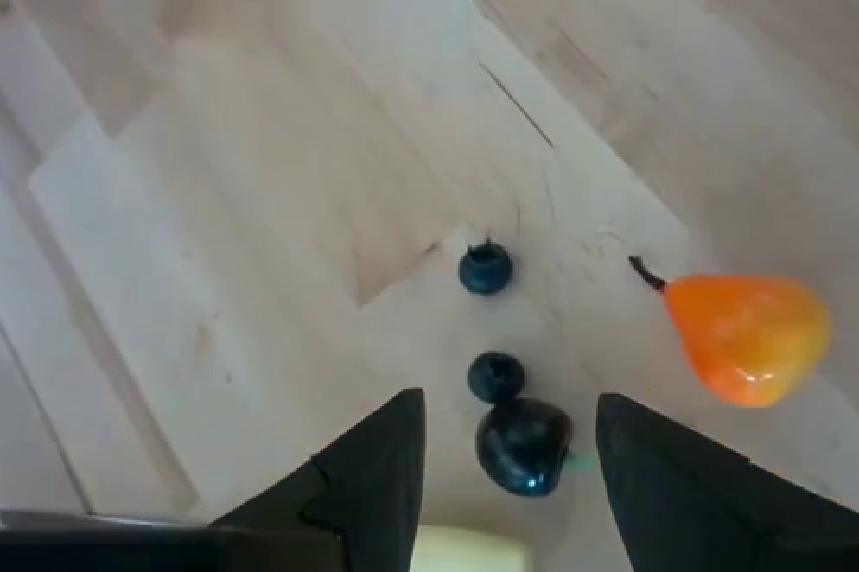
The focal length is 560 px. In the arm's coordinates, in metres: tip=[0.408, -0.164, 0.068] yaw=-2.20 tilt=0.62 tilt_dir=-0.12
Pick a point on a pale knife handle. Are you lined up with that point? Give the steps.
Pale knife handle: pixel (465, 571)
Where the gripper would land, going straight down: (548, 415)
Gap right in the image ≈ -0.024 m
Gap up in the image ≈ -0.041 m
Image right, in the arm's axes = (cos(yaw), sin(yaw)) = (cos(-2.20), sin(-2.20)) = (-0.589, -0.808)
Image up, in the arm's axes = (-sin(yaw), cos(yaw)) = (0.808, -0.589)
Move = gap right × image right + gap up × image up = -0.024 × (-0.589, -0.808) + (-0.041) × (0.808, -0.589) = (-0.019, 0.044) m
Goal = tip + move = (0.408, -0.164) + (-0.019, 0.044) = (0.389, -0.120) m
Distance to move = √((-0.019)² + 0.044²) = 0.048 m
Lined up (within 0.02 m)? 0.048 ≥ 0.02, so no
